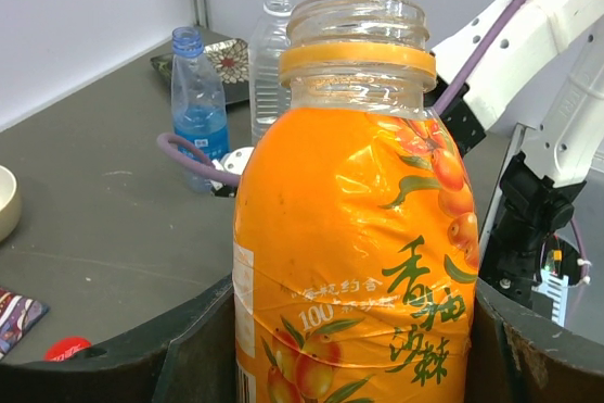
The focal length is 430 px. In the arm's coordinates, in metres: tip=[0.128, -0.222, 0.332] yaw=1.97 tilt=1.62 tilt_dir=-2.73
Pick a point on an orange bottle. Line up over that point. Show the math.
Orange bottle: at (356, 223)
Going straight down, the gripper lands at: (350, 273)
Offset right in the picture ≈ -0.005 m
Offset up in the picture ≈ -0.029 m, after correcting for the viewing angle (in raw pixels, the point is above the landing spot)
Picture right, in the arm's axes = (cos(yaw), sin(yaw)) = (cos(1.97), sin(1.97)) = (-0.389, 0.921)
Picture up, in the arm's axes = (-sin(yaw), cos(yaw)) = (-0.921, -0.389)
Move = offset right × picture right + offset up × picture up = -0.005 × (-0.389, 0.921) + (-0.029) × (-0.921, -0.389) = (0.029, 0.007) m
Target = tip + move = (0.128, -0.222) + (0.029, 0.007) = (0.157, -0.215) m
Distance to move = √(0.029² + 0.007²) = 0.030 m
Lined up before moving (within 0.02 m)? 0.030 ≥ 0.02, so no
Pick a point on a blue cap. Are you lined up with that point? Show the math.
Blue cap: at (187, 41)
Going straight down, the gripper lands at: (350, 273)
Offset right in the picture ≈ -0.171 m
Offset up in the picture ≈ 0.360 m
Picture right, in the arm's axes = (cos(yaw), sin(yaw)) = (cos(1.97), sin(1.97)) = (-0.389, 0.921)
Picture up, in the arm's axes = (-sin(yaw), cos(yaw)) = (-0.921, -0.389)
Move = offset right × picture right + offset up × picture up = -0.171 × (-0.389, 0.921) + 0.360 × (-0.921, -0.389) = (-0.265, -0.298) m
Target = tip + move = (0.128, -0.222) + (-0.265, -0.298) = (-0.137, -0.520) m
Distance to move = √((-0.265)² + (-0.298)²) = 0.399 m
Lined up (within 0.02 m)? 0.399 ≥ 0.02, so no
